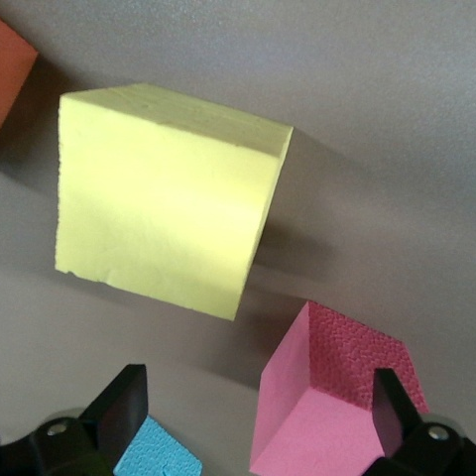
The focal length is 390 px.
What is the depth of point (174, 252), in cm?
12.3
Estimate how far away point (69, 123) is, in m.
0.11
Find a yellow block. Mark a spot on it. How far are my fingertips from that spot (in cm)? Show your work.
Where the fingertips would meet: at (260, 387), depth: about 16.4 cm
Yellow block: at (168, 173), depth: about 11.2 cm
Forward = object depth - fingertip depth = 11.2 - 16.4 = -5.2 cm
Right of the fingertips: about -2.4 cm
Down from the fingertips: about -8.2 cm
Straight-line distance = sqrt(forward^2 + right^2 + down^2) = sqrt((-5.2)^2 + (-2.4)^2 + (-8.2)^2) = 10.0 cm
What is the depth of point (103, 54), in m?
0.15
